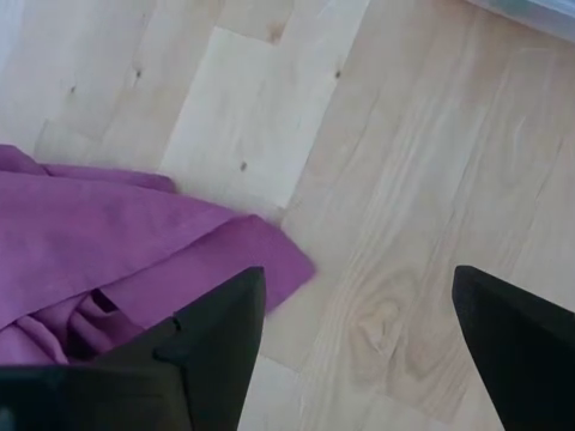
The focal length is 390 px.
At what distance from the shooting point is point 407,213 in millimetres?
231

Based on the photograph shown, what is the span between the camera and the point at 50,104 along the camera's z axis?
0.959ft

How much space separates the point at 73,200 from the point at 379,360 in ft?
0.674

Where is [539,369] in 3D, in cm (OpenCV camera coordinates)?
(4.6, 2.8, 6.5)

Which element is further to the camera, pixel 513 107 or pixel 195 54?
pixel 195 54

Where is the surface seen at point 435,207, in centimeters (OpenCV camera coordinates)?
(9.0, -0.5, 22.8)

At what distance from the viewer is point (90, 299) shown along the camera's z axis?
24.5 cm

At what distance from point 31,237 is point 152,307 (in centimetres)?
8.3

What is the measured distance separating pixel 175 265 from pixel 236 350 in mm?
168

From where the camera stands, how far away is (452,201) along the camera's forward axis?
22.6 centimetres

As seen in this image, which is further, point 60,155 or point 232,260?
point 60,155

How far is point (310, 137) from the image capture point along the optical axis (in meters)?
0.248

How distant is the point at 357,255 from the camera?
0.775 feet

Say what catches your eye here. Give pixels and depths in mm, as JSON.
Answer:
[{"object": "magenta cloth", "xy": [48, 263], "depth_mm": 244}]

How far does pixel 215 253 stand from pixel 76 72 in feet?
0.560

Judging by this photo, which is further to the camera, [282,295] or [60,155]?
[60,155]

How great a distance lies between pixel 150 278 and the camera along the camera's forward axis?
245 millimetres

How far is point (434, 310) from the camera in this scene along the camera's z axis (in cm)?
22.3
